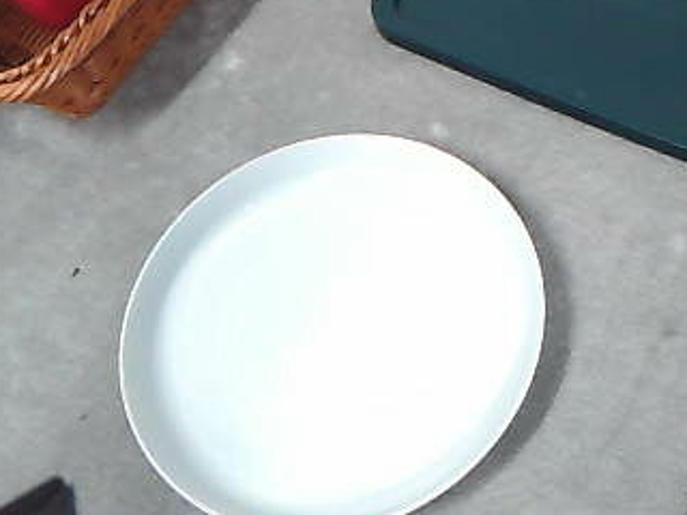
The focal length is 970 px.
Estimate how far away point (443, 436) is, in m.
0.385
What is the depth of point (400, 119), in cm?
46.8
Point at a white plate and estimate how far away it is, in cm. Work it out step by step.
Location: (333, 329)
Edges: (177, 492), (488, 181)
Apparent size = √((488 - 177)² + (492 - 181)²) = 440 px
Physical size ≈ 18.4 cm
Depth = focal length · physical size / apparent size = 970 · 18.4 / 440 = 40.6 cm
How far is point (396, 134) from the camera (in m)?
0.465
